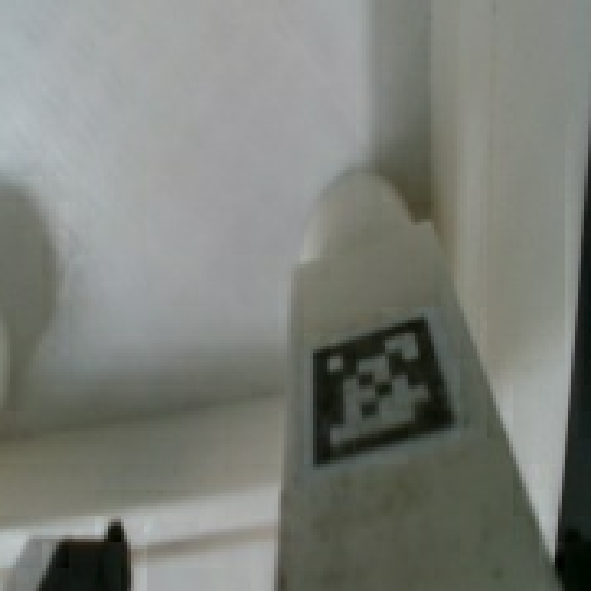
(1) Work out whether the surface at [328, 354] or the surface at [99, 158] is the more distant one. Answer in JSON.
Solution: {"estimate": "surface at [99, 158]"}
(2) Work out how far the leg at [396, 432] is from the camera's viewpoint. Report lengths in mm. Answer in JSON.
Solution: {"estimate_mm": 73}
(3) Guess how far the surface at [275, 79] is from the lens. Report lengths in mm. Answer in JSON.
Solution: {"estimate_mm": 128}
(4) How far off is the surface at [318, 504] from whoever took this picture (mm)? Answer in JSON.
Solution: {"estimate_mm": 68}
